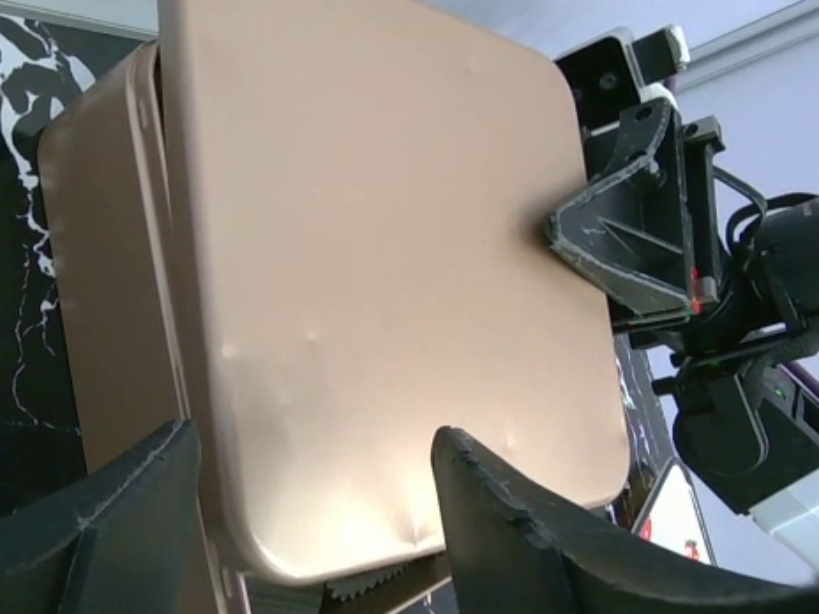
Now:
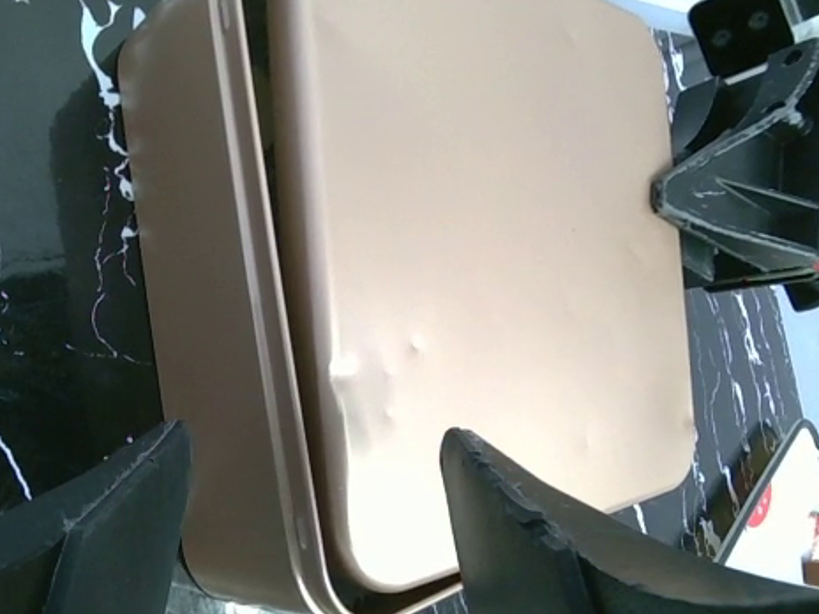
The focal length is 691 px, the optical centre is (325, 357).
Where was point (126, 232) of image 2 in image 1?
[45, 304]
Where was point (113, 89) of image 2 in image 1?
[32, 171]
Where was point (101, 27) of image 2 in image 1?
[20, 115]
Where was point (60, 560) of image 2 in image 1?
on the gripper
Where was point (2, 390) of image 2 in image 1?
out of view
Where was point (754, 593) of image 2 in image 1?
on the gripper
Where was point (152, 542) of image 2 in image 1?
on the gripper
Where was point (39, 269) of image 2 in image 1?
out of view
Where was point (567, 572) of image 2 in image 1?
on the gripper
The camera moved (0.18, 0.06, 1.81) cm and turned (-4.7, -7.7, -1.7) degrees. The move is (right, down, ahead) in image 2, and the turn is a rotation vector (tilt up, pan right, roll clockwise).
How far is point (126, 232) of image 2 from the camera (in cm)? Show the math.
In image 1: (45, 304)
Lens distortion: small
Without the rotation = (45, 304) rotated by (4.7, 7.7, 1.7) degrees = (148, 243)
Disparity in x = 148 - 126 = 22 px
Pixels from centre = 148 - 325 = -177 px
Depth = (focal length × move right - pixels from centre × move ahead) / disparity = (691 × 0.18 - (-177) × 1.81) / 22 = (124.38 - (-320.37)) / 22 = 444.75 / 22 = 20.2 cm
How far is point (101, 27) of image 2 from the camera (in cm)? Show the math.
In image 1: (20, 115)
Lens distortion: small
Without the rotation = (20, 115) rotated by (4.7, 7.7, 1.7) degrees = (125, 55)
Disparity in y = 55 - 27 = 28 px
Pixels from centre = 55 - 357 = -302 px
Depth = (focal length × move down - pixels from centre × move ahead) / disparity = (691 × 0.06 - (-302) × 1.81) / 28 = (41.46 - (-546.62)) / 28 = 588.08 / 28 = 21.0 cm
